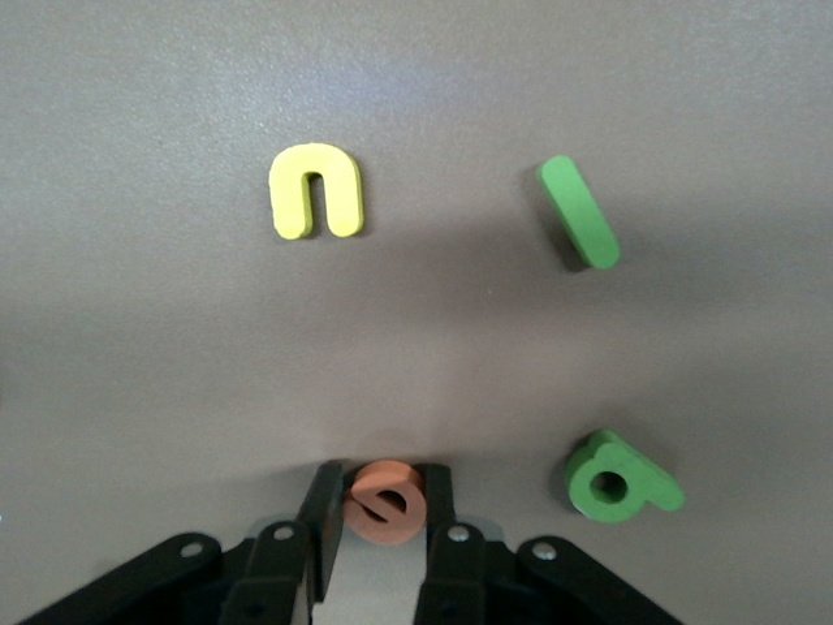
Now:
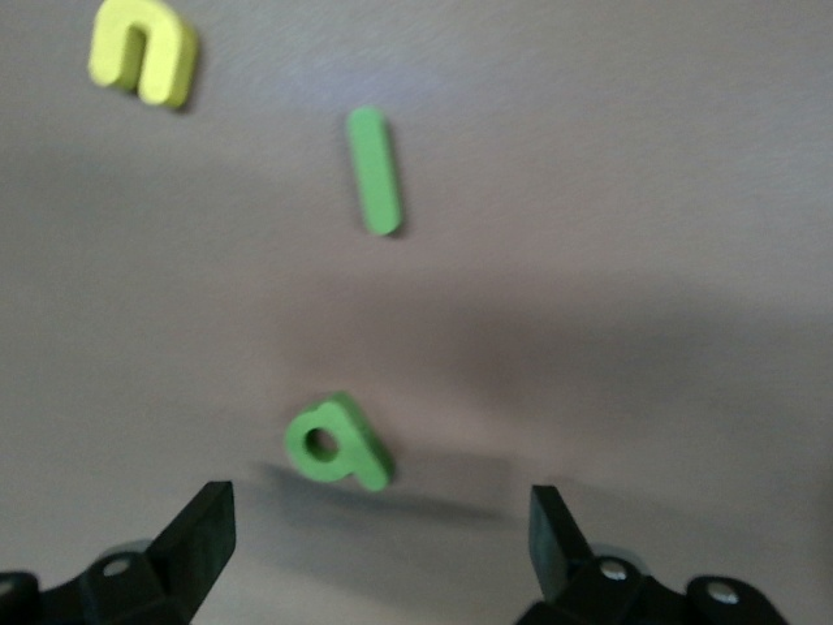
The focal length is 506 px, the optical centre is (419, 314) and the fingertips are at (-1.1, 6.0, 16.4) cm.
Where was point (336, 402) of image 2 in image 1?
[610, 442]
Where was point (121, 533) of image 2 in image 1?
out of view
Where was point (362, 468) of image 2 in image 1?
[655, 492]
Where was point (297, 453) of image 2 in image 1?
[588, 504]
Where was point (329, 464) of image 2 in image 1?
[623, 501]
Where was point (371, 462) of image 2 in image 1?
[663, 483]
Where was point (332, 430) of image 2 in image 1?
[616, 469]
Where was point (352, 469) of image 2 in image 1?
[646, 498]
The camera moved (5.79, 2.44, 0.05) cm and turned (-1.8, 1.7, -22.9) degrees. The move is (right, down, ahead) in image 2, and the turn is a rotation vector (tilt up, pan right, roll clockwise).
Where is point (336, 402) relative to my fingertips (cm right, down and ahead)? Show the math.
Same point in image 1: (610, 442)
Lens distortion: small
Without the rotation = (610, 442) rotated by (1.8, -1.7, 22.9) degrees = (531, 484)
Shift in x = 531 - 336 = 195 px
Pixels from centre = 531 - 419 = 112 px
Depth = (focal length * move right - pixels from centre * move ahead) / shift = (506 * 5.79 - 112 * 0.05) / 195 = (2929.74 - 5.6) / 195 = 2924.14 / 195 = 15.0 cm
Right of the camera = (x - centre x) * depth / focal length = (336 - 419) * 15.0 / 506 = -2.5 cm
Down from the camera = (y - centre y) * depth / focal length = (402 - 314) * 15.0 / 506 = 2.6 cm
Offset = (right, down, depth) - fingertips = (-2.5, 2.6, 15.0) - (-1.1, 6.0, 16.4) = (-1.4, -3.4, -1.4) cm
Would the fingertips close on that exact spot? no
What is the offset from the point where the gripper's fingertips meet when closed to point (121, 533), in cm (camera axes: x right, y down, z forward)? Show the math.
Same point in image 1: out of view, so can't triangulate
Depth by eye ~ 17.5 cm
Right of the camera ~ -10.5 cm
Down from the camera ~ 7.7 cm
Offset = (right, down, depth) - fingertips = (-10.5, 7.7, 17.5) - (-1.1, 6.0, 16.4) = (-9.4, 1.7, 1.1) cm
Would the fingertips close on that exact spot? no
